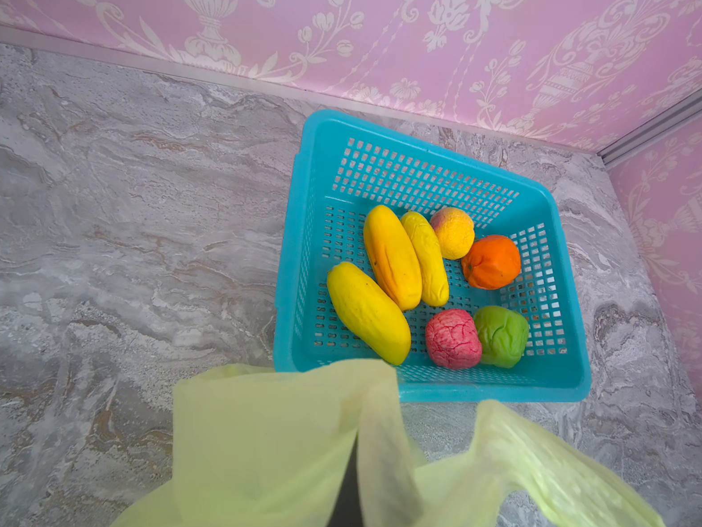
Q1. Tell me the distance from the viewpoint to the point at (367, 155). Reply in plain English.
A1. The depth is 35.4 cm.

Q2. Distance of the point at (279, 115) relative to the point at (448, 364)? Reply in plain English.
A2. 37.6 cm

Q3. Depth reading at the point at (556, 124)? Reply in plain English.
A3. 59.4 cm from the camera.

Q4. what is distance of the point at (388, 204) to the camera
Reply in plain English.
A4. Around 42.8 cm.

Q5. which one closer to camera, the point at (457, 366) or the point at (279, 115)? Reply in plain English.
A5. I'd say the point at (457, 366).

